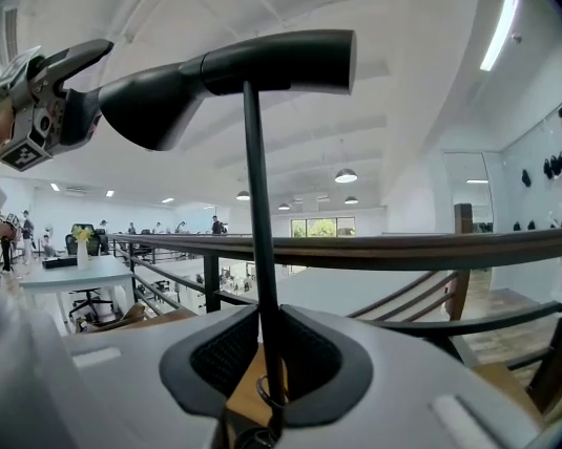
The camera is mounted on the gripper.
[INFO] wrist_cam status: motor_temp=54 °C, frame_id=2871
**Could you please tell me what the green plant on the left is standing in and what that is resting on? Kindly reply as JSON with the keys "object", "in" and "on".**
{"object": "green plant", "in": "white vase", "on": "table"}

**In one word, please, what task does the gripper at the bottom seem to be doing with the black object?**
Grasping

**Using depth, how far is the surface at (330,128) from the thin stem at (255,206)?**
approximately 446 centimeters

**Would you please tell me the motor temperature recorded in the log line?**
54 °C

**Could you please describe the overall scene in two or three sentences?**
A gripper with black fingers is around a thin black stem that leads up to a thick black cylindrical part, with another device at the upper left. Behind it is a bright, white-walled indoor space with a railing, a table, office chairs and hanging lights. A few people can be seen in the background on the left.

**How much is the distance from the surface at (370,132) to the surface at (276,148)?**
approximately 263 centimeters

